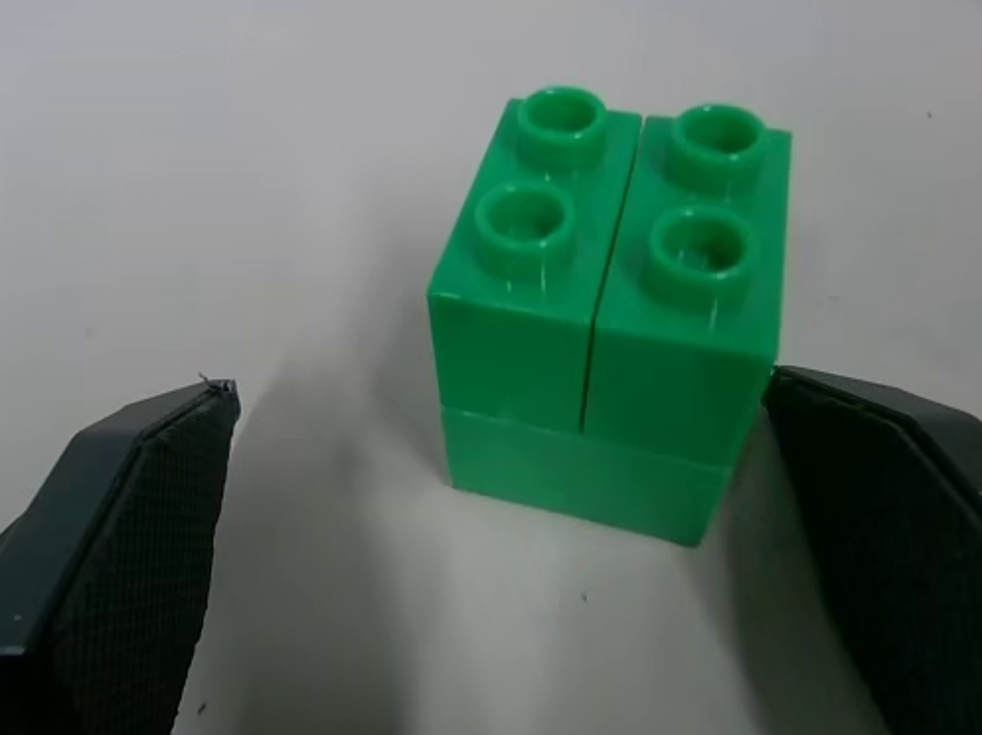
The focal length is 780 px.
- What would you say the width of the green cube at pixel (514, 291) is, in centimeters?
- 1.6 centimeters
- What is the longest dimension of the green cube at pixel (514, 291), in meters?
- 0.040 meters
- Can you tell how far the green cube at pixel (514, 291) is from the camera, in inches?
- 3.1 inches
